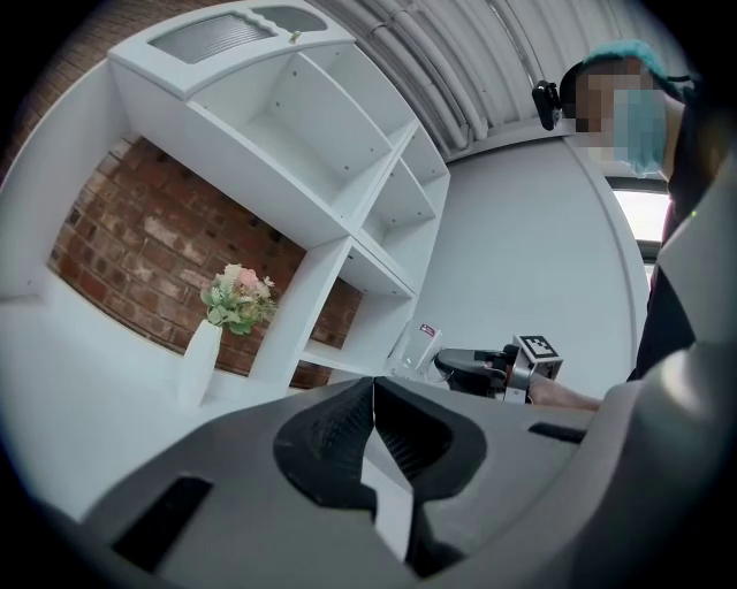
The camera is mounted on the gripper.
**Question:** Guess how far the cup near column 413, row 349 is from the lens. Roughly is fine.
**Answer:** Approx. 11 inches

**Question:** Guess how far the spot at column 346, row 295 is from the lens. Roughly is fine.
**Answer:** Approx. 29 inches

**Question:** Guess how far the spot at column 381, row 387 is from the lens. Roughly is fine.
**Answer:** Approx. 4 inches

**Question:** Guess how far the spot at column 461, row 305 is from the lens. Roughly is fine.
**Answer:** Approx. 29 inches

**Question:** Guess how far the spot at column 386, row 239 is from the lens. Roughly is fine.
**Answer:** Approx. 30 inches

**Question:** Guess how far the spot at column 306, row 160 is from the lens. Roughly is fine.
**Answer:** Approx. 19 inches

